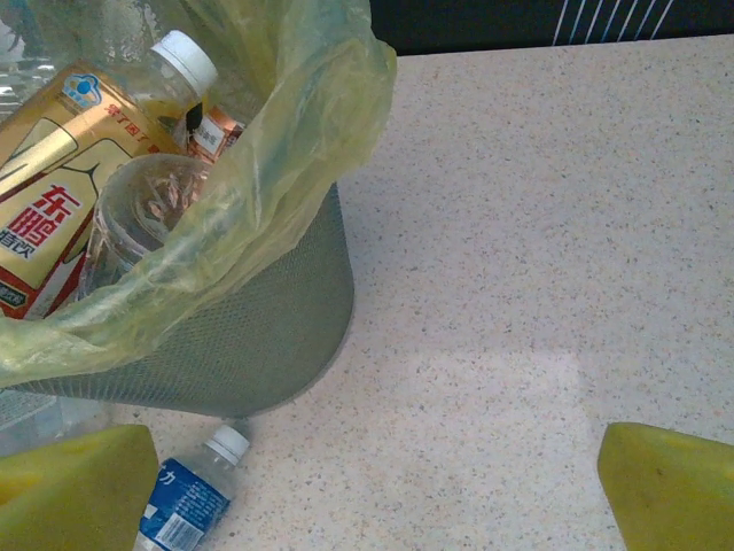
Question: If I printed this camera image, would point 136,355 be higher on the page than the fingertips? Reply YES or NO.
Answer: YES.

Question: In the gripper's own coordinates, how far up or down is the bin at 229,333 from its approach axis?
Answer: The gripper's vertical error to the bin at 229,333, expressed in its own frame, is 4.0 cm down.

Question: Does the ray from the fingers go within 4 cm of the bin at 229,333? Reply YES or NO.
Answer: NO

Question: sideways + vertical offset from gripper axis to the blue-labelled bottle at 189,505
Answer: In the plane at right angles to the fingers, the tool must move to align with the blue-labelled bottle at 189,505 by 12.7 cm to the left and 20.7 cm down.

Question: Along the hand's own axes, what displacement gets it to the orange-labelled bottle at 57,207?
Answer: In the tool frame, the orange-labelled bottle at 57,207 is offset from the fingertips by 13.6 cm to the left, 1.6 cm up and 11.7 cm forward.

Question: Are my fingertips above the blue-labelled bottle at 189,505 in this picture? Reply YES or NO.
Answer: YES.

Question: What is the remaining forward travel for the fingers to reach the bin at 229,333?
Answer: Moving straight along its axis, the tool tip reaches the level of the bin at 229,333 after 10.4 cm.

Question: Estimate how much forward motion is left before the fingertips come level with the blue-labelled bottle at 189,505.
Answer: Along the tool axis, the blue-labelled bottle at 189,505 sits beyond the tool tip by 14.1 cm.

